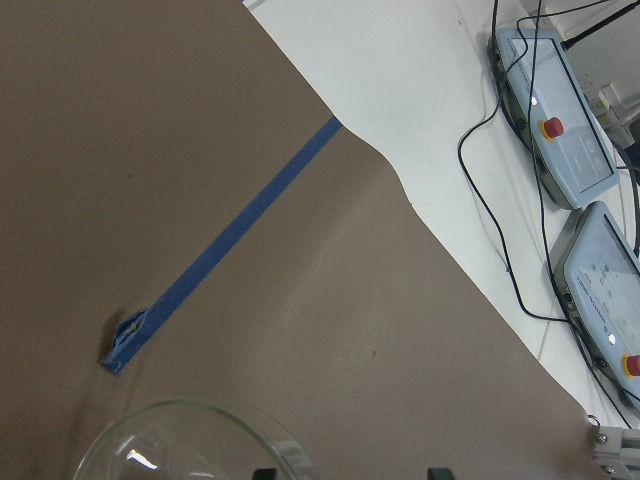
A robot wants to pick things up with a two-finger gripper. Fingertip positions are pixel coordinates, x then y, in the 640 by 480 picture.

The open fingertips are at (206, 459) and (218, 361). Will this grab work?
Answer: Yes

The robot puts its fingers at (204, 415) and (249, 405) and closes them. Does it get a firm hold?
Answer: No

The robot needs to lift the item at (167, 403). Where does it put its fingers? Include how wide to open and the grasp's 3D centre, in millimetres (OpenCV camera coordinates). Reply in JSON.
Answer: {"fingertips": [[203, 430], [211, 385]], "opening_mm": 21, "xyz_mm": [-56, 82, 229]}

